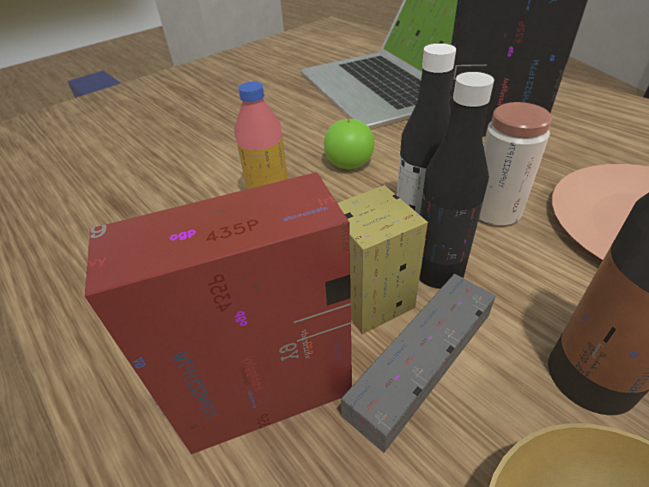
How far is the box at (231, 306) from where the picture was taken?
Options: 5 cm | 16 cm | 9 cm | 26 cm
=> 26 cm
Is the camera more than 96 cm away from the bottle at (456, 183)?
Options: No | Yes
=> No
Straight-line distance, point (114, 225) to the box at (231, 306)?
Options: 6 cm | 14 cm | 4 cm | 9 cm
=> 9 cm
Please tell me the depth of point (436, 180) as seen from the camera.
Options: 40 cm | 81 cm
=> 40 cm
